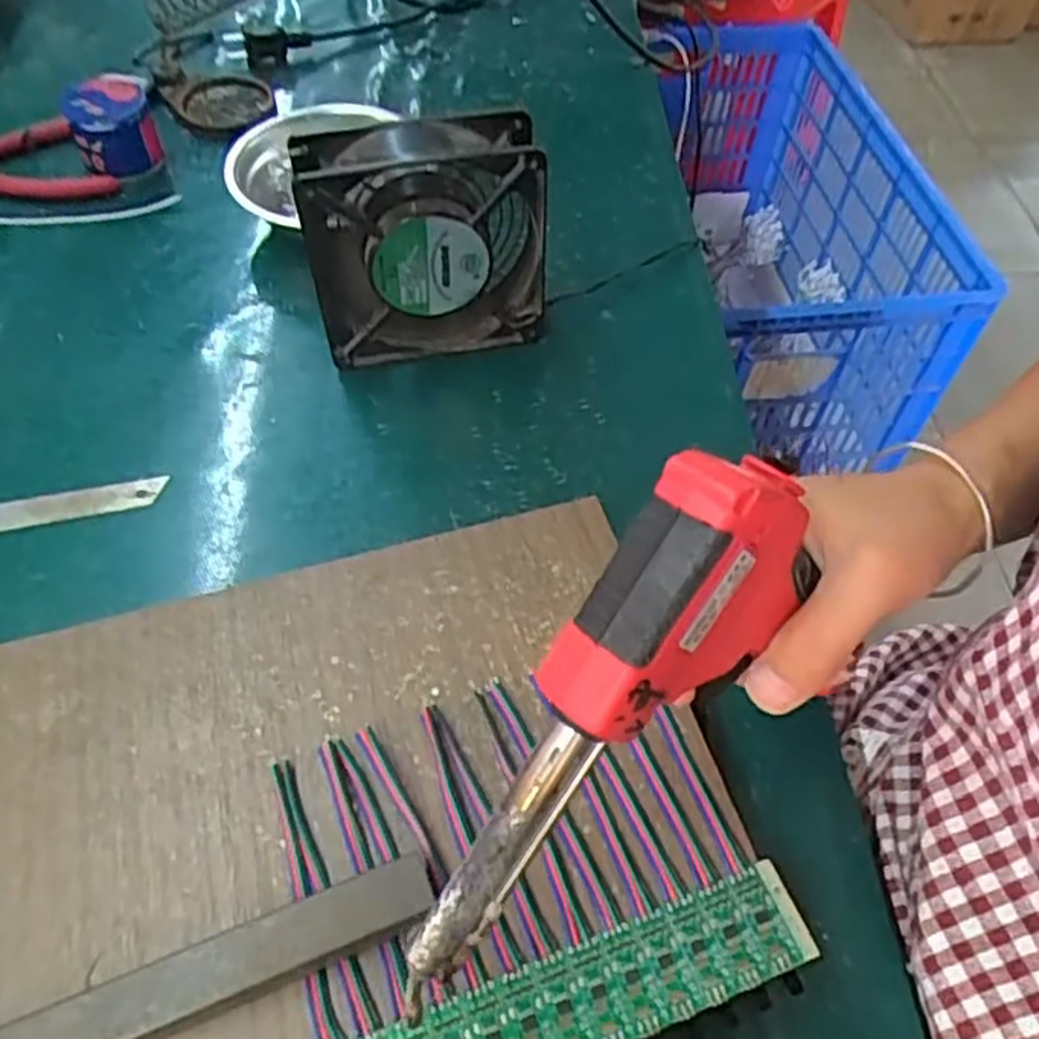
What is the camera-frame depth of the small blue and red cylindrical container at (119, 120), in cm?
59.3
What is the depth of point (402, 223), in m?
0.448
